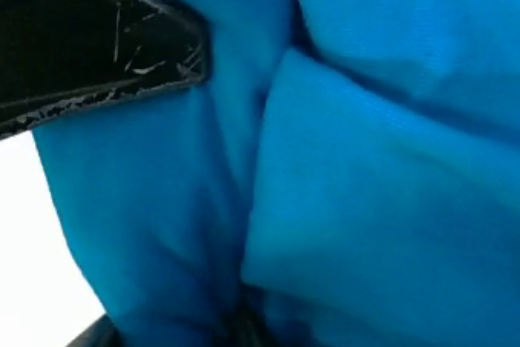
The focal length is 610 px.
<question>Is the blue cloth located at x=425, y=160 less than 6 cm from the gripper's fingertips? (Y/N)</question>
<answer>N.</answer>
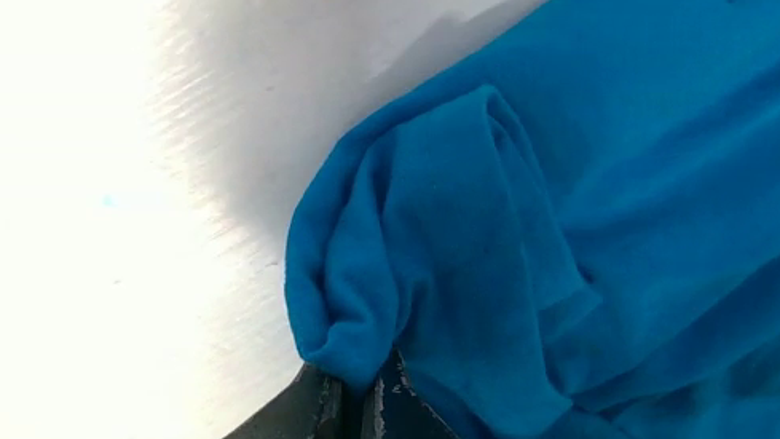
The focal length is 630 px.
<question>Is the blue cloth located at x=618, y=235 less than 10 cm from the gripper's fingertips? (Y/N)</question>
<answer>Y.</answer>
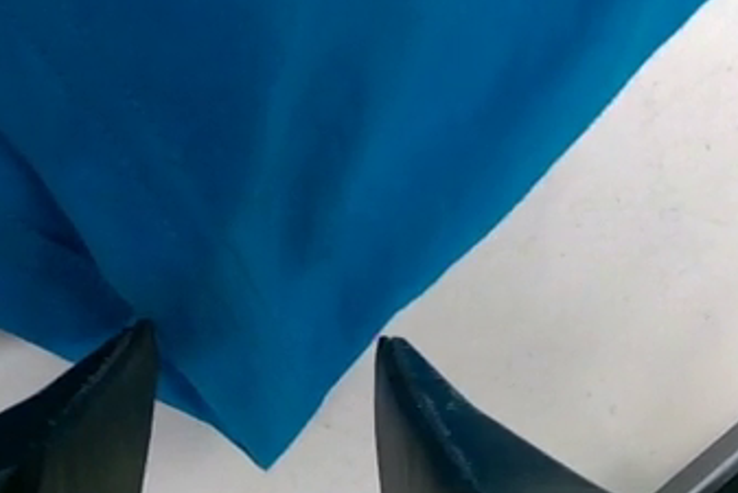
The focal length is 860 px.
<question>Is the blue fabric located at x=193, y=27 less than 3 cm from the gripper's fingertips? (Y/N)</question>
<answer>N.</answer>
